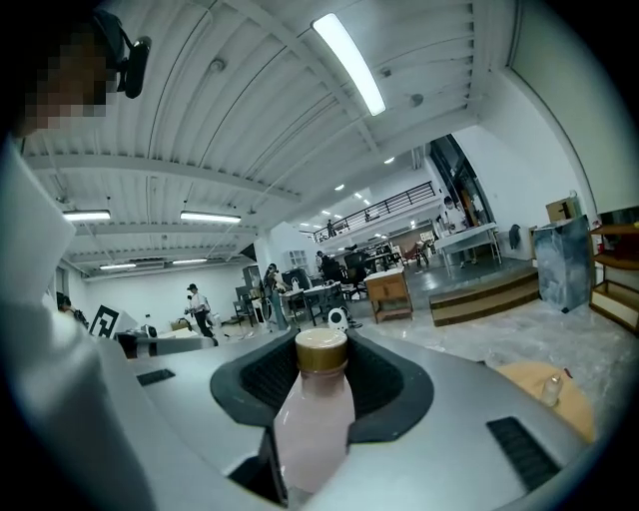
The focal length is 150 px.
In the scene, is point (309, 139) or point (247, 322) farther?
point (247, 322)

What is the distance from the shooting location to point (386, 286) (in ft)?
7.05

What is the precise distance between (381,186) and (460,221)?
3232 millimetres

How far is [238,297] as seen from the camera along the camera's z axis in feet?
17.65

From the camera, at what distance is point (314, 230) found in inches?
222.97

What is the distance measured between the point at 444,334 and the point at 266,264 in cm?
433.7

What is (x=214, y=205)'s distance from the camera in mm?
2579

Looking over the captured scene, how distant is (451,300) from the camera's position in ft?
5.44

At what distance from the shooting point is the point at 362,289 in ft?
10.98

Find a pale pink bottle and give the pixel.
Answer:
(315, 429)

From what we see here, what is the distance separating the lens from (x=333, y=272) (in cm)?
418.2

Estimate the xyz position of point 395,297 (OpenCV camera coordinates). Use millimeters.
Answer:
(1093, 618, 2089)

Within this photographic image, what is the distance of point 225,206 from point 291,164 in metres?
1.67

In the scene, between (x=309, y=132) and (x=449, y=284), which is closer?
(x=309, y=132)

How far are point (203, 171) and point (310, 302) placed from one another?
118.87 inches

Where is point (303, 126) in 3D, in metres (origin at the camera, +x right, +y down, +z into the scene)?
(-0.260, -1.707, 1.594)

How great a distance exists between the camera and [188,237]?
336.8 cm

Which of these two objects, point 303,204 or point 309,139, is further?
point 303,204
